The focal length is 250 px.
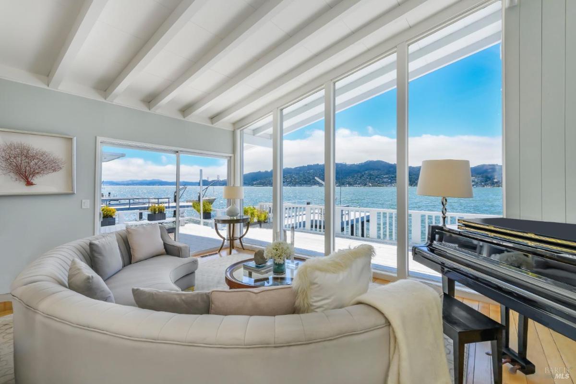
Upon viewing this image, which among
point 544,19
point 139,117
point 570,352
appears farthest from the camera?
point 139,117

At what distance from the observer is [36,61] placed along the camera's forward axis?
9.25 ft

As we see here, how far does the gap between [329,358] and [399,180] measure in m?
2.78

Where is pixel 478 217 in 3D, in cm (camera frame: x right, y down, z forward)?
(229, 30, 302)

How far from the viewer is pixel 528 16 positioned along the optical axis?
2.42 metres

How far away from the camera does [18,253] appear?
2.92 m

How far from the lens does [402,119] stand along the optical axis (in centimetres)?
321

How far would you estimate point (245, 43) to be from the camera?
301 centimetres

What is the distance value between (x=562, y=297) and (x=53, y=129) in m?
4.76

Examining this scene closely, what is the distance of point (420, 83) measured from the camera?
3.18m

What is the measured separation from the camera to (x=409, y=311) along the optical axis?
3.31 feet

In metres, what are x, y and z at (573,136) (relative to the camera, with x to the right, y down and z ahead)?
(2.45, -0.48, 2.16)

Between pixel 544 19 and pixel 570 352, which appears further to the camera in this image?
pixel 544 19

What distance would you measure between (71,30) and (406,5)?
341 cm

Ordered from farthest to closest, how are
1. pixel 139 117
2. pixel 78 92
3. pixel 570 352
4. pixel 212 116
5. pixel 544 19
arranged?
pixel 212 116 → pixel 139 117 → pixel 78 92 → pixel 544 19 → pixel 570 352

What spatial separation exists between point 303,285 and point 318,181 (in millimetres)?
3092

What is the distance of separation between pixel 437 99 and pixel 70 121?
4.65 meters

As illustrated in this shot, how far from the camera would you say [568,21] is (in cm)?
219

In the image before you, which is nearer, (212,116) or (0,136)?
(0,136)

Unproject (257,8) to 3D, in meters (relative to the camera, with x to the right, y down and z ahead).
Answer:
(-0.30, -1.82, 2.49)

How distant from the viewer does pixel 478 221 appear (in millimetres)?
2080

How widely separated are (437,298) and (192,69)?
11.5 ft

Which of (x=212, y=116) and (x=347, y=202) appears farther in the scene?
(x=212, y=116)
